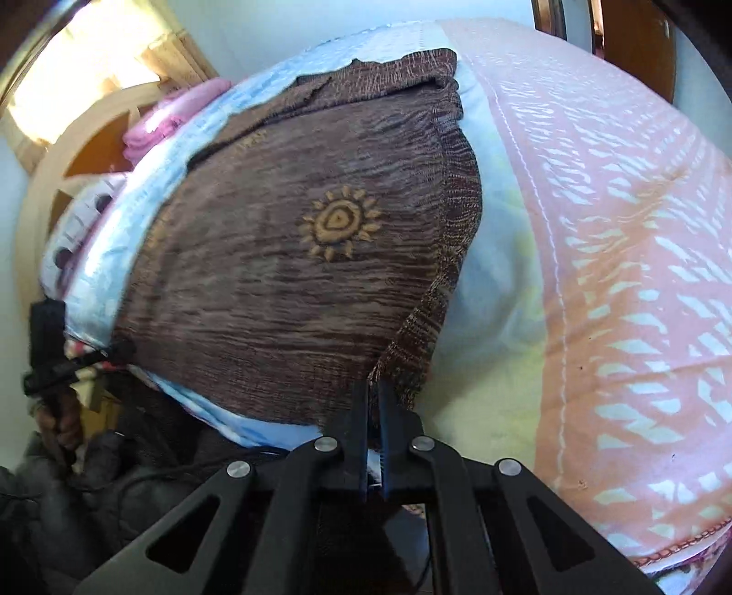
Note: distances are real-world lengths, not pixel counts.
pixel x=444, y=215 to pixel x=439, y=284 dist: 1.7 inches
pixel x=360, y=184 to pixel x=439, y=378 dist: 5.2 inches
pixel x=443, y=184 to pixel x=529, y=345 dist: 4.0 inches
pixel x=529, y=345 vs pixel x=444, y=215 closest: Pixel x=529, y=345
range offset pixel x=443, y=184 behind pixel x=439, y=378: 1.0 inches
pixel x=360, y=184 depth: 6.8 inches
